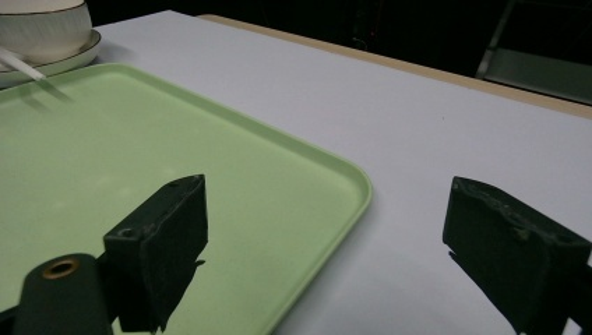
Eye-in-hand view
Tell me the distance between the camera and the spot at pixel (281, 172). Report lengths in centimetres.

approx. 24.5cm

Camera-to-spot at pixel (377, 282) range in centimetres?

approx. 17.7cm

How far is it from the single green tray at pixel (105, 161) over to the spot at pixel (14, 123) in centimetres?

approx. 12.5cm

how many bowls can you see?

There is one bowl in view.

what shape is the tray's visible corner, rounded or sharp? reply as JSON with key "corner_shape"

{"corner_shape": "rounded"}

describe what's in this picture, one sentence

A light green tray lies on a white tabletop between two dark gripper fingers, with a pale bowl on a saucer and a white utensil handle at the upper left.

Estimate the distance between the camera and the single green tray at pixel (105, 161). Report lengths in centimetres.

approx. 25.0cm

